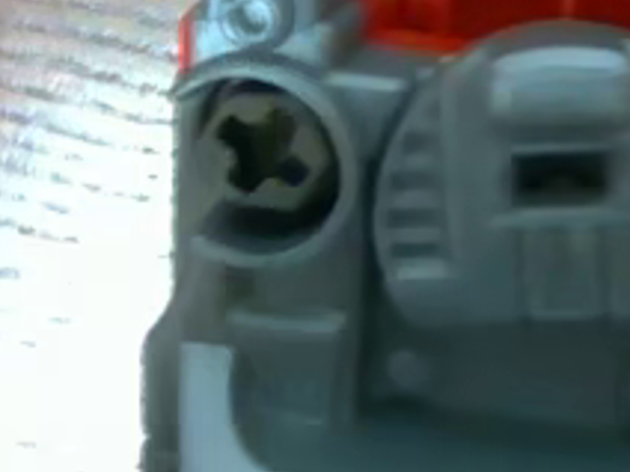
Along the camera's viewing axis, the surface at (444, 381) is 7 cm out.
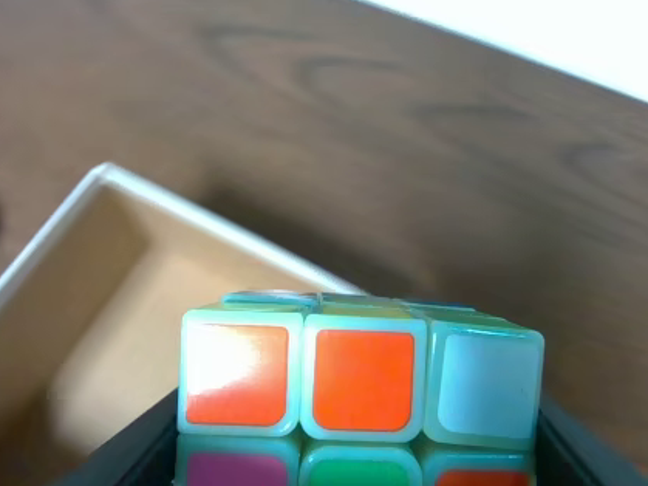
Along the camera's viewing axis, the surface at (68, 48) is 42 cm out.
